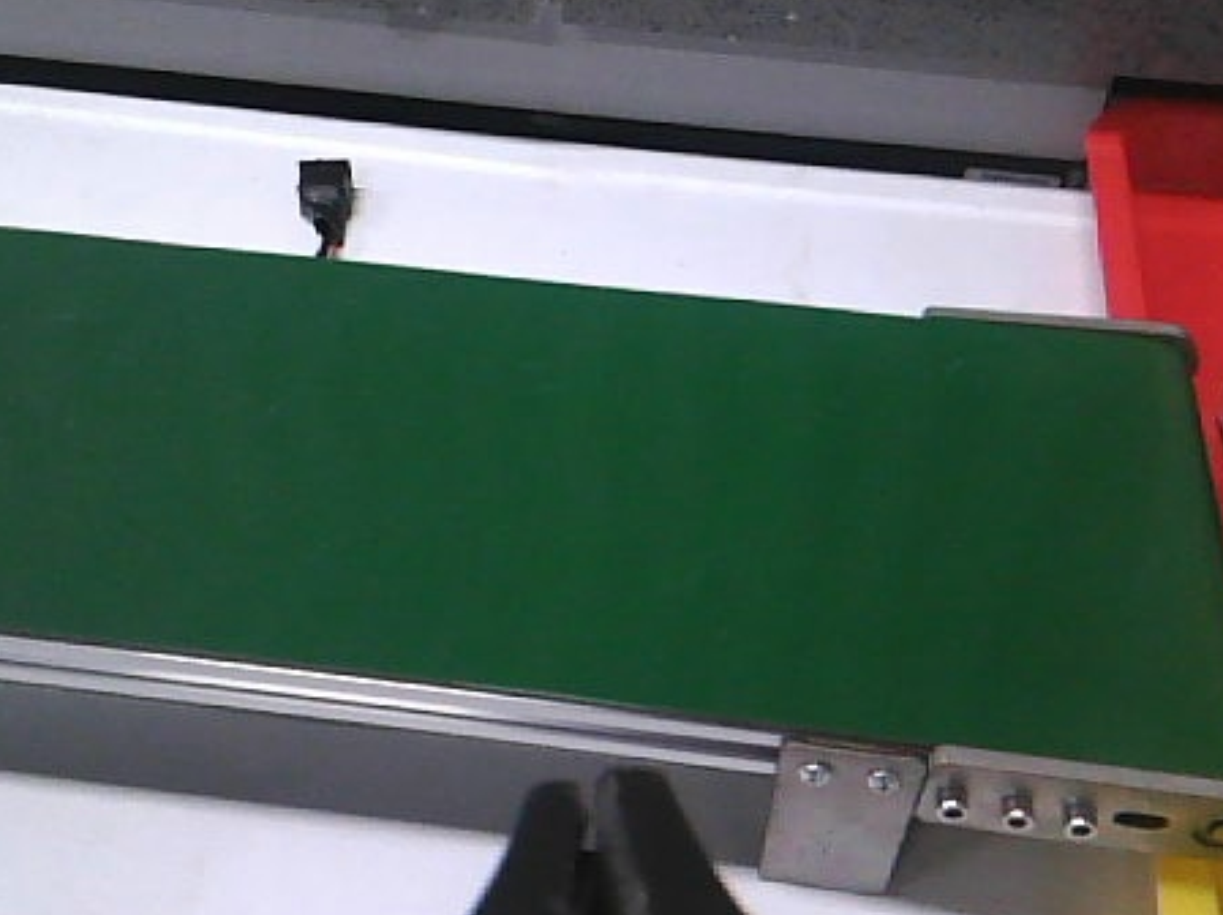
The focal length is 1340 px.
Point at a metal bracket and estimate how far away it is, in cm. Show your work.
Pixel: (843, 799)
Endpoints: (771, 806), (908, 825)
Apparent span = √((908 - 771)² + (825 - 806)²) = 138 px
True span ≈ 3.3 cm
Depth = focal length · true span / apparent span = 1340 · 3.3 / 138 = 32.0 cm
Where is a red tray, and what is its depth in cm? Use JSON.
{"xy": [1210, 191], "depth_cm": 53.9}
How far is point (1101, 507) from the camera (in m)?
0.35
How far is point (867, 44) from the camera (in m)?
0.51
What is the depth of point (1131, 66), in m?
0.50
